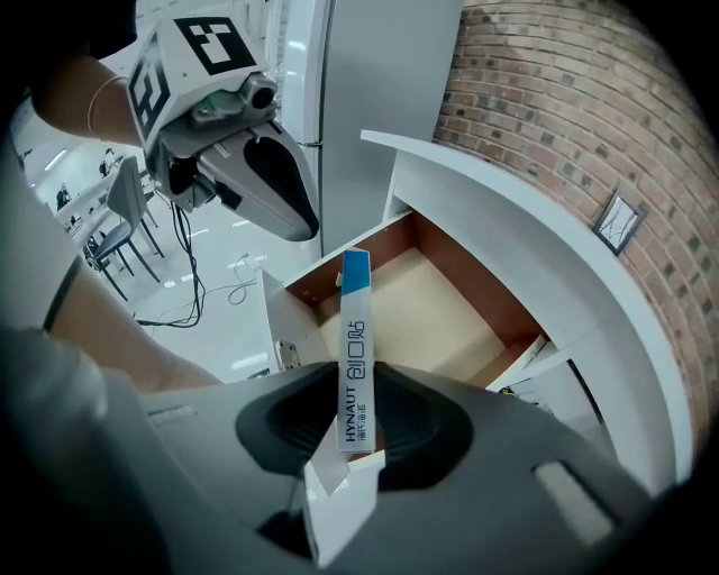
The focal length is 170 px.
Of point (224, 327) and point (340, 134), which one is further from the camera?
point (224, 327)

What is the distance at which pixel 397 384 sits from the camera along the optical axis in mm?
80

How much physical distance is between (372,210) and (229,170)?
0.721 meters

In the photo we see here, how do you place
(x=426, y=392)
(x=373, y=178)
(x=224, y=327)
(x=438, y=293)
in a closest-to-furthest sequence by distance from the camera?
(x=426, y=392), (x=438, y=293), (x=373, y=178), (x=224, y=327)

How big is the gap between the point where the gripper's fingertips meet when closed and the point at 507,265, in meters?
0.173

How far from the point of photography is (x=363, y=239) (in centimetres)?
29.7

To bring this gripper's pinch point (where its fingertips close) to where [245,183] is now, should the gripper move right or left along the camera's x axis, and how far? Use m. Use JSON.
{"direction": "left", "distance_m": 0.070}

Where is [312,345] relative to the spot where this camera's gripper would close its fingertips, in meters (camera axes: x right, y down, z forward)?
(-0.069, 0.052, 0.158)

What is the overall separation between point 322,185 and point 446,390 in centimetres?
65.0

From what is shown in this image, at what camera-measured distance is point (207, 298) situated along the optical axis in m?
0.980

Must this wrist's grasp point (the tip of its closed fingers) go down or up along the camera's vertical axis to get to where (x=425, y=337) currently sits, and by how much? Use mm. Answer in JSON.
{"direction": "down", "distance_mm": 44}

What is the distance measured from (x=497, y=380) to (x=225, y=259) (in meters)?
1.402

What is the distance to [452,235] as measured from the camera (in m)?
0.191

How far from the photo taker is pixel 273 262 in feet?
3.336

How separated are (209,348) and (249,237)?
0.811 m

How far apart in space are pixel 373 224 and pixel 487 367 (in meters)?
0.741

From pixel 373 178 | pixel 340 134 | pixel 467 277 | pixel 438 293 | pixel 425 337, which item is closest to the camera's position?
pixel 467 277

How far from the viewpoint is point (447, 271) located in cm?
30.1

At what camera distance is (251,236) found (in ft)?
3.669

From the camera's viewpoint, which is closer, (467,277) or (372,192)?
(467,277)

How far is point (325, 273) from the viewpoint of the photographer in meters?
0.312

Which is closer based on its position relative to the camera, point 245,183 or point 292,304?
point 245,183

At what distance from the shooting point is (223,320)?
0.871m

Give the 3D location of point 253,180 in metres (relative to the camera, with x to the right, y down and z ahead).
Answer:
(-0.075, -0.072, 0.099)

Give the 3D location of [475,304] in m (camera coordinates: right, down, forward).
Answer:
(0.206, 0.041, 0.262)

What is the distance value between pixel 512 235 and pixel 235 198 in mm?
235

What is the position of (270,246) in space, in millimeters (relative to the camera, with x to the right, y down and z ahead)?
(-613, -245, 1083)
